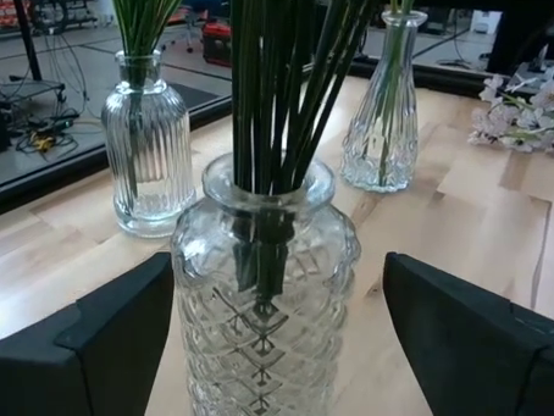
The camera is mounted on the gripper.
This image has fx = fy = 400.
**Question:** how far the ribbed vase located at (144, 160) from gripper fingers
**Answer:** roughly 193 mm

